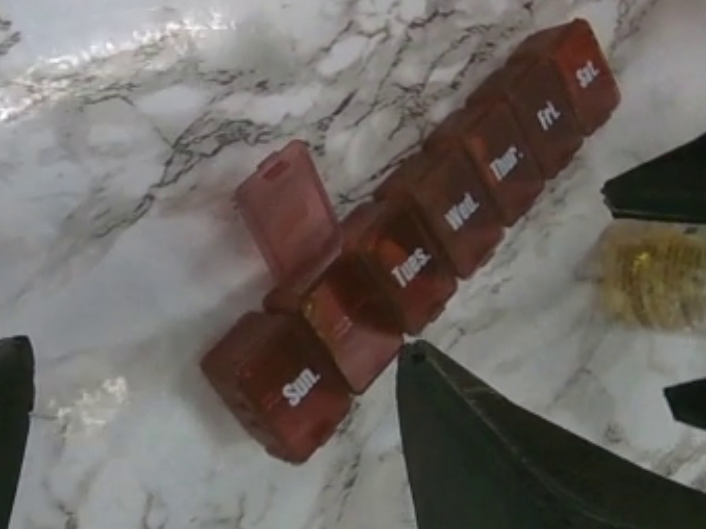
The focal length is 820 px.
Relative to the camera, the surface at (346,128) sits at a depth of 27.5 centimeters.
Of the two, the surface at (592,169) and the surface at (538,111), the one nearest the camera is the surface at (538,111).
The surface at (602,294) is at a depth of 36.5 centimeters.
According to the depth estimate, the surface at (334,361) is 24.6 centimeters from the camera.
